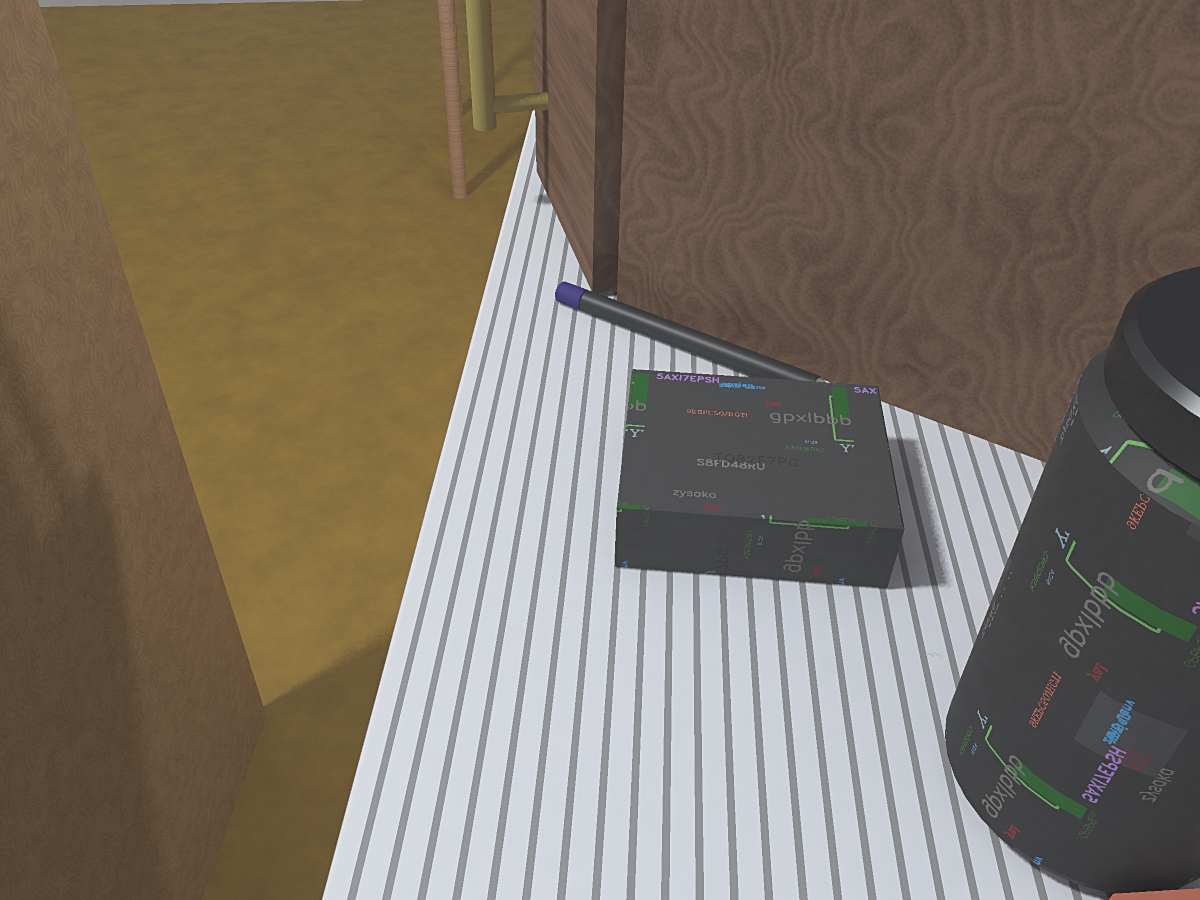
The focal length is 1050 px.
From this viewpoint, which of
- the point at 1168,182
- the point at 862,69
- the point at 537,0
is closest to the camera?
the point at 1168,182

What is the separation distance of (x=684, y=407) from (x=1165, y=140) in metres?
0.165

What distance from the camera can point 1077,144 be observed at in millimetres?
320

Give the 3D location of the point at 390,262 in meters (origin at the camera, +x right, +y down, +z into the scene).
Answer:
(-0.378, -0.338, 1.894)

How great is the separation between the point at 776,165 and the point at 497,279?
0.147 metres

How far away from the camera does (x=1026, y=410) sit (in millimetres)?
379

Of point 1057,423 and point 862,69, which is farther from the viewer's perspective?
point 1057,423

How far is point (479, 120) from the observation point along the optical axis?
489 millimetres

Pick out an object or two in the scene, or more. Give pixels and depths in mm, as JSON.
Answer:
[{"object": "box", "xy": [757, 479], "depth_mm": 335}]

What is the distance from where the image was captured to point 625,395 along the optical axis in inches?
16.23

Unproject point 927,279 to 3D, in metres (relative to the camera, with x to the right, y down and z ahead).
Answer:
(0.116, -0.060, 0.373)

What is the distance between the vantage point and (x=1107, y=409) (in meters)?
0.208

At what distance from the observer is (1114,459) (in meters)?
0.201

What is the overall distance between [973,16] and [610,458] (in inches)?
7.28

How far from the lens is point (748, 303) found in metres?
0.422

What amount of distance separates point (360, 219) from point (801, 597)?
1.821m

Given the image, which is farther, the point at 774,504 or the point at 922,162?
the point at 922,162

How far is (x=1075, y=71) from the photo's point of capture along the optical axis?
1.014ft
